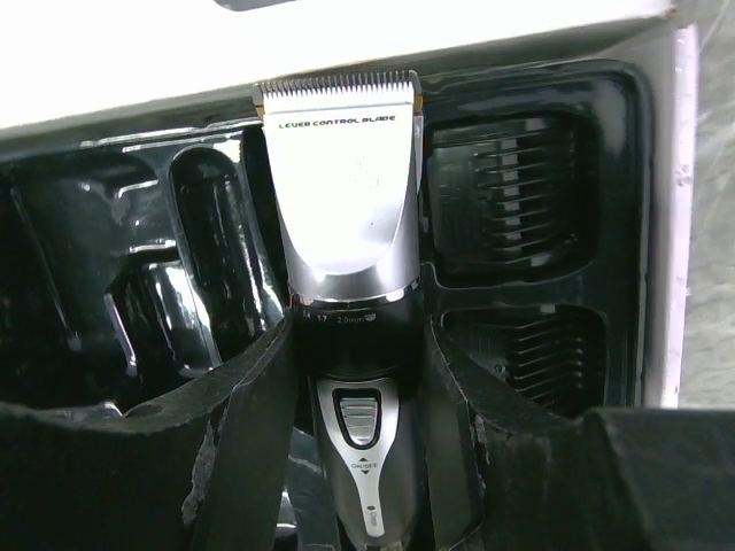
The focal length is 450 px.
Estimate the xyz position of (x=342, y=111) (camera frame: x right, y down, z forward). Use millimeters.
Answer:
(-8, -40, 111)

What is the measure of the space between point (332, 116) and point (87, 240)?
149 millimetres

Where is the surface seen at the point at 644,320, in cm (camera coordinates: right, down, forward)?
(8.5, 1.5, 14.1)

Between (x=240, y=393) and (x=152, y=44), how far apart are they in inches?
4.02

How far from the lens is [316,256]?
118mm

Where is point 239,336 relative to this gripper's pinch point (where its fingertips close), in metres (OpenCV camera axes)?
(-0.045, 0.005, 0.018)

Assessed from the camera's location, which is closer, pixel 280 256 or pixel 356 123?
pixel 356 123

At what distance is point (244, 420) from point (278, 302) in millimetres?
74

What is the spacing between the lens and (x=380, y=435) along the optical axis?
0.14m

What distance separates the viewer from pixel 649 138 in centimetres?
12.3

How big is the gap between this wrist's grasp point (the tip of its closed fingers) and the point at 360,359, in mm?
24

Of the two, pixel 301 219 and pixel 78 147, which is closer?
pixel 301 219

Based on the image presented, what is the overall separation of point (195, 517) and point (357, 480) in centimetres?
8.5

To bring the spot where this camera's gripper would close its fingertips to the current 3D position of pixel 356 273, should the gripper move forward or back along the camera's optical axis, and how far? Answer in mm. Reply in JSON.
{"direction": "back", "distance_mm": 31}

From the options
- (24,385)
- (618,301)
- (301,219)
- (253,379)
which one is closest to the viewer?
(253,379)

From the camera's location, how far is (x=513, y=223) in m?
0.14

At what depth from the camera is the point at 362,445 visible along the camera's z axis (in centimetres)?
14.0

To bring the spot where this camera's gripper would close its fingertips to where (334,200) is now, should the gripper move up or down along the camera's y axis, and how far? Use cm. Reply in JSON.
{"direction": "up", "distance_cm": 3.7}

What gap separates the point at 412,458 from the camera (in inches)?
5.93

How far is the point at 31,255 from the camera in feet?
0.66

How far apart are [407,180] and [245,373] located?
6.0 centimetres

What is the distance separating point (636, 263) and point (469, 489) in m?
0.10

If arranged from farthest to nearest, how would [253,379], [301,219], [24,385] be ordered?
[24,385] → [301,219] → [253,379]

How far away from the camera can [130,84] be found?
129 millimetres

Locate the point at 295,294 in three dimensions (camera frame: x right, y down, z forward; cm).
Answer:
(-2.3, 0.6, 12.8)

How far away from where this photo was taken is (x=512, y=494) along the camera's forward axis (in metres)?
0.06

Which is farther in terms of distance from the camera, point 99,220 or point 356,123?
point 99,220
